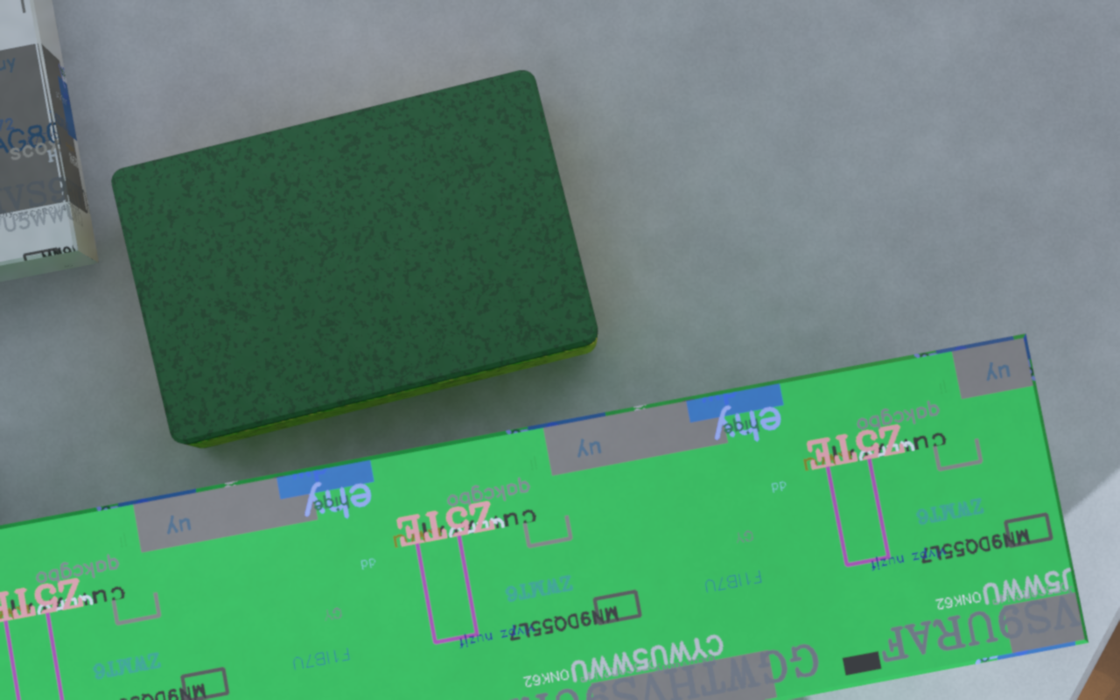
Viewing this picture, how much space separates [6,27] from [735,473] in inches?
9.46

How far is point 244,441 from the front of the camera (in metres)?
0.598

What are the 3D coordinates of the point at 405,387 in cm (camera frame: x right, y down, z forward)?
(-3.6, 0.9, 56.8)

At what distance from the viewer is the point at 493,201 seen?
570mm

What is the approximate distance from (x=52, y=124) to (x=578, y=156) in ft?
0.421

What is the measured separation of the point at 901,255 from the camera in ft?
1.970

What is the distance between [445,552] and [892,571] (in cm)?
8.0

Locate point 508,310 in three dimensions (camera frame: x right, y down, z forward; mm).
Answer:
(-12, -9, 568)

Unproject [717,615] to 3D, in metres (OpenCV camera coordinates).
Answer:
(0.028, 0.047, 0.431)

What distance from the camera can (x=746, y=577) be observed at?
432mm

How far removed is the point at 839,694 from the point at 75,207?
22.0 centimetres

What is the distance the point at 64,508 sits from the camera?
597mm

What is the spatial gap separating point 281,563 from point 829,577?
3.86 inches

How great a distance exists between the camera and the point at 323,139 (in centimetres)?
57.2

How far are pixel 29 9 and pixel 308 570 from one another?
207 millimetres

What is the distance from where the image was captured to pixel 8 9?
579 mm

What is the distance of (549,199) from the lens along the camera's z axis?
570 mm

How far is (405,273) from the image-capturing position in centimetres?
56.9
